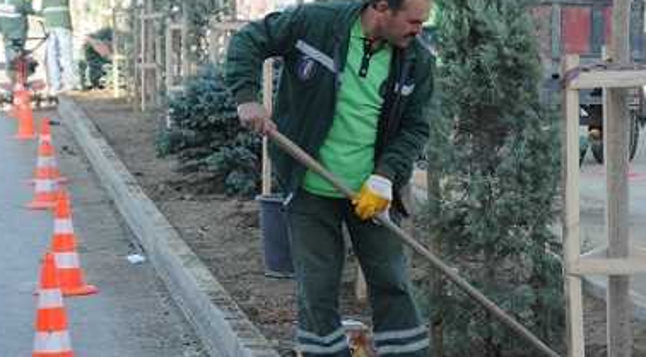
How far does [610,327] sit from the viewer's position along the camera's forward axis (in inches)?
269

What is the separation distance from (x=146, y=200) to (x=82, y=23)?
43447mm

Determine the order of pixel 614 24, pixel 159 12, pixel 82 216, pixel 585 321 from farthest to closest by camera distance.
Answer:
pixel 159 12
pixel 82 216
pixel 585 321
pixel 614 24

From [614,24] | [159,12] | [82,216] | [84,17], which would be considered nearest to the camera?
[614,24]

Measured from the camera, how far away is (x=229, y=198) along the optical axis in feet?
52.5

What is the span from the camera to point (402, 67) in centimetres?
770

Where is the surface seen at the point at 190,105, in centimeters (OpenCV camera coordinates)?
(-105, -58, 1601)

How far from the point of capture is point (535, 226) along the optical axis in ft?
28.3

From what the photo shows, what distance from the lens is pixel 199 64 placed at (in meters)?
23.0

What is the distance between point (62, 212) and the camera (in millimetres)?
11439

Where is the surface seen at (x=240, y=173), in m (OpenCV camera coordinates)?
(-0.66, -0.04, 15.93)

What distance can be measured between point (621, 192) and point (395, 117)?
1197 millimetres

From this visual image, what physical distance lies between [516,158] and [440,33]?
0.62 m

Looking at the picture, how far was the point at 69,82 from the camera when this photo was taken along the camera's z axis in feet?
98.5

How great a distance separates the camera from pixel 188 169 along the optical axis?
53.8 feet

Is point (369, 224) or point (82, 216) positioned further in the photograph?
point (82, 216)

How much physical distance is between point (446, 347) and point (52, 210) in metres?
8.43

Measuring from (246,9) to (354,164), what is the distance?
42.0 m

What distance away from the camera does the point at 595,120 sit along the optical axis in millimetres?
19730

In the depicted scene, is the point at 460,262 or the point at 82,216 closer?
the point at 460,262

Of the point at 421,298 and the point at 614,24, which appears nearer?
the point at 614,24

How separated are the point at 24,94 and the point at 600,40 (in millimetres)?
8159

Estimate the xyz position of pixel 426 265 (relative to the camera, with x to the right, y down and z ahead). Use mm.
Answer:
(485, 409, 9455)
